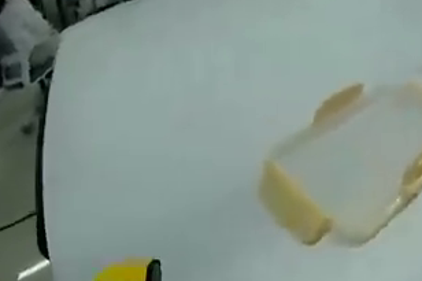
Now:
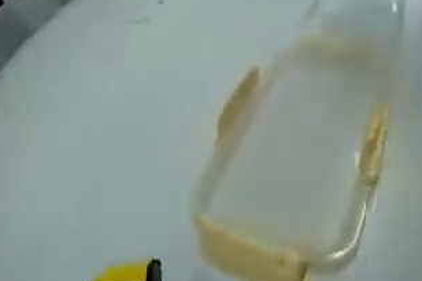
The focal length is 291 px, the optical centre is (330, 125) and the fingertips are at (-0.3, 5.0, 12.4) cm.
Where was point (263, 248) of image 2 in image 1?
[304, 199]
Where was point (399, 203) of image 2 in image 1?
out of view
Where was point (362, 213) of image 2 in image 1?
[390, 213]
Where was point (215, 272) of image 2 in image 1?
[260, 202]
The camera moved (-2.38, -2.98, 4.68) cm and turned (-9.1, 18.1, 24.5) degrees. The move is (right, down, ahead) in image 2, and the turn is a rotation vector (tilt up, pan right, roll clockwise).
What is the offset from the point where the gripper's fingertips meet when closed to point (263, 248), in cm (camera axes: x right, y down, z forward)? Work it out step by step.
In image 1: (304, 199)
Lens distortion: too large to triangulate
Depth ≈ 15.7 cm
Right of the camera ≈ -3.9 cm
Down from the camera ≈ 7.2 cm
From the fingertips = (right, down, depth) − fingertips = (-3.9, 7.2, 15.7) − (-0.3, 5.0, 12.4) = (-3.6, 2.2, 3.3) cm
Is that point where the fingertips would close? no
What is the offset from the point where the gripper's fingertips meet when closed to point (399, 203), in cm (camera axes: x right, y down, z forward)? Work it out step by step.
In image 1: out of view, so can't triangulate
Depth ≈ 17.4 cm
Right of the camera ≈ 4.3 cm
Down from the camera ≈ 4.9 cm
From the fingertips = (right, down, depth) − fingertips = (4.3, 4.9, 17.4) − (-0.3, 5.0, 12.4) = (4.6, -0.1, 5.0) cm
Is that point where the fingertips would close? no
